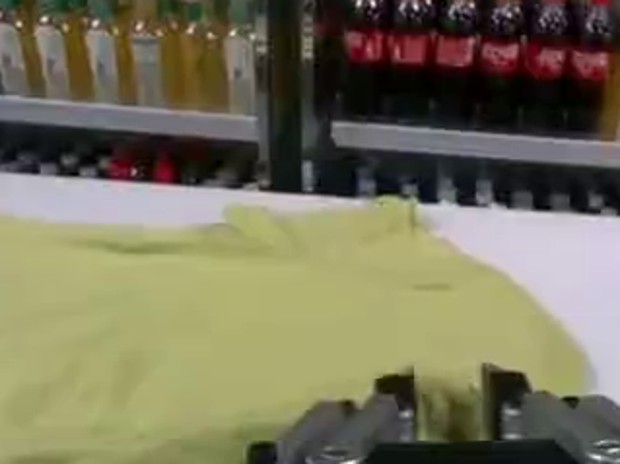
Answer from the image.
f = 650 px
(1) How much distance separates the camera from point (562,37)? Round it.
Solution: Roughly 0.95 metres.
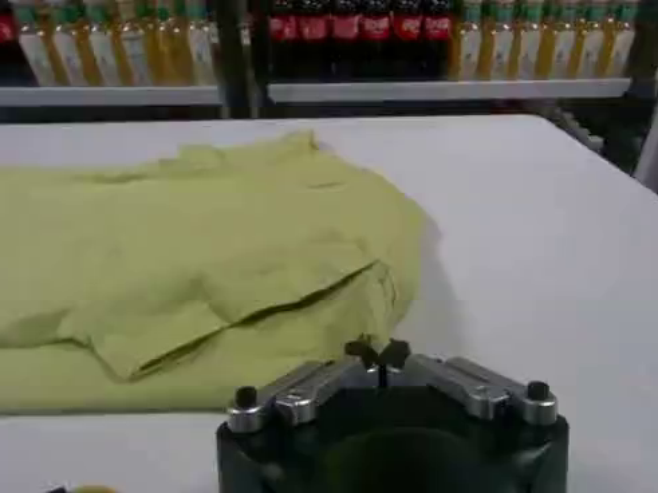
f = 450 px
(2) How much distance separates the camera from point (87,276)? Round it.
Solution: Roughly 0.31 metres.
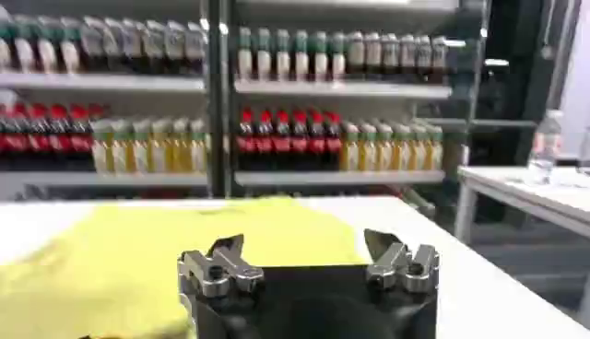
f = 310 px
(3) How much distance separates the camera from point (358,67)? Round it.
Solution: Roughly 1.20 metres.
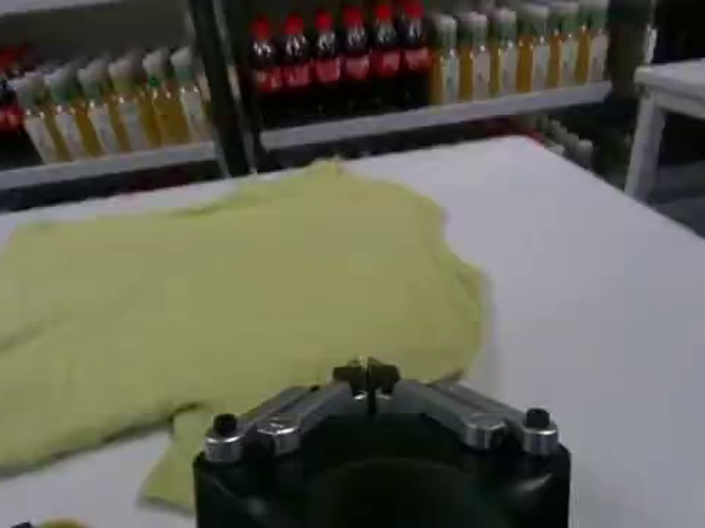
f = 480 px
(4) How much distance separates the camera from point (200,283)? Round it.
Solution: Roughly 0.46 metres.
